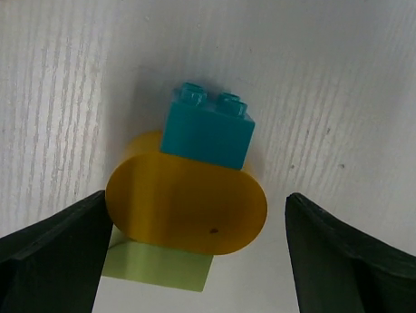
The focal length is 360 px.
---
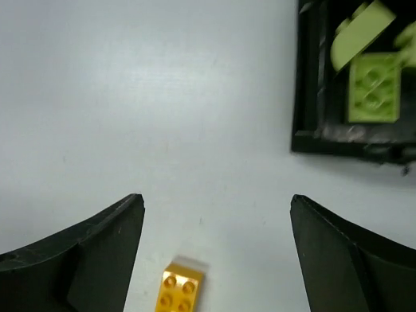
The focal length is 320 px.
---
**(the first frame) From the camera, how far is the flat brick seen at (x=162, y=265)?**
Around 0.151 meters

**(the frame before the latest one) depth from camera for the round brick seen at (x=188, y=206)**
Around 0.135 meters

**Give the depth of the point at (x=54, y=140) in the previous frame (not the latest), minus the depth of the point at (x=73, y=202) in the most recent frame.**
-0.147 meters

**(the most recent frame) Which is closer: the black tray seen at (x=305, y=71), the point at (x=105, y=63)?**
The black tray seen at (x=305, y=71)

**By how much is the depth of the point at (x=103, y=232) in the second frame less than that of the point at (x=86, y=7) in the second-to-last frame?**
0.036 meters

